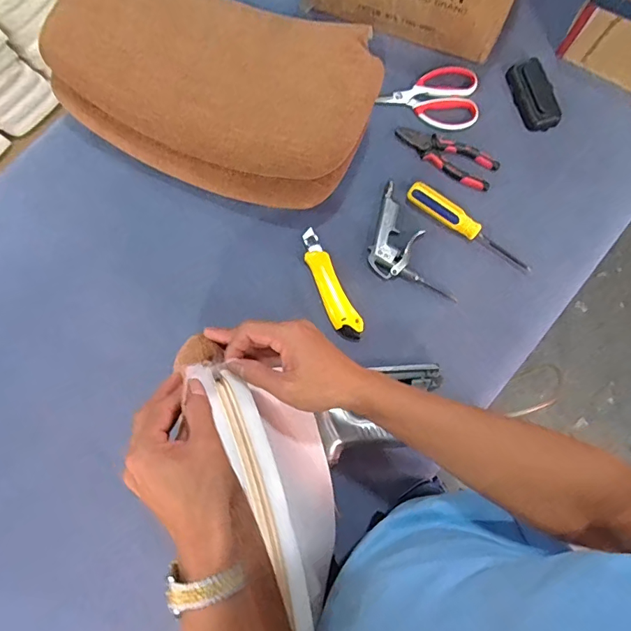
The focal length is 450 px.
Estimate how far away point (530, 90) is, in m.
0.66
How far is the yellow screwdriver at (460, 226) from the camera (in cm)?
63.4
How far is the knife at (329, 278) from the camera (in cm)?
63.3
